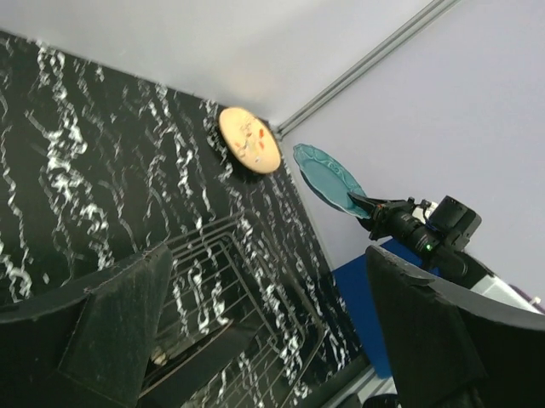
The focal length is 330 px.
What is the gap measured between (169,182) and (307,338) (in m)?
0.422

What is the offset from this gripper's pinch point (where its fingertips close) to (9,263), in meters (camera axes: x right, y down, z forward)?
(-0.305, 0.046, 0.232)

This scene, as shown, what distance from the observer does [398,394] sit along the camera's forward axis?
0.110 meters

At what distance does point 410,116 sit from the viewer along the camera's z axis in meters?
0.852

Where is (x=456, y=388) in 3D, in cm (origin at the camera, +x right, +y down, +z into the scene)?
(4.3, 4.3, 7.7)

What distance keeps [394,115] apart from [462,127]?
0.555 feet

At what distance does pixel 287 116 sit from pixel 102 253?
2.423 feet

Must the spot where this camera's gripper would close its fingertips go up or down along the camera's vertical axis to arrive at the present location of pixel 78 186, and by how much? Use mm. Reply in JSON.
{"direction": "up", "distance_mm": 50}

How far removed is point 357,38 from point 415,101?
216mm

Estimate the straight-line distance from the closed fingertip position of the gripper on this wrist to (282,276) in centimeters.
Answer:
58.9

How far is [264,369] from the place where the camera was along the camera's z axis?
57.3cm

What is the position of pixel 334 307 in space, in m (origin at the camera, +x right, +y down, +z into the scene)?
(0.148, 0.245, 0.810)

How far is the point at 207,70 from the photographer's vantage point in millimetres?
751

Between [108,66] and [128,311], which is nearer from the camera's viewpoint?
[128,311]

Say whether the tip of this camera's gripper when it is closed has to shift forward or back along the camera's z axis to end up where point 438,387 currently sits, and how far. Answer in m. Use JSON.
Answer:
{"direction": "back", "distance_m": 0.065}

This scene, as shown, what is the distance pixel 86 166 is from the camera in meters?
0.509

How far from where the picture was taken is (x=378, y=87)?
902 millimetres

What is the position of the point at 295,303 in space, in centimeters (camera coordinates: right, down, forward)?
(4.7, 20.8, 71.3)

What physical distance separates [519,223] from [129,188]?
0.790 meters

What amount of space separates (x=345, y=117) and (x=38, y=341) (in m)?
0.976

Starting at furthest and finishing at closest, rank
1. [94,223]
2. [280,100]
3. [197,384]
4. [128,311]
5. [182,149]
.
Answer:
1. [280,100]
2. [182,149]
3. [94,223]
4. [197,384]
5. [128,311]

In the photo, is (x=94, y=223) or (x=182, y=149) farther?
(x=182, y=149)

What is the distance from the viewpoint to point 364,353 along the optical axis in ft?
2.649

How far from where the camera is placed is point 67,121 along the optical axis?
0.522 metres

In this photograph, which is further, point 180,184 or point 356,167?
point 356,167

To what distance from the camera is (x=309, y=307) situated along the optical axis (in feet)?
2.407

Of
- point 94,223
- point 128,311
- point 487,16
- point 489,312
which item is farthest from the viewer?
point 487,16
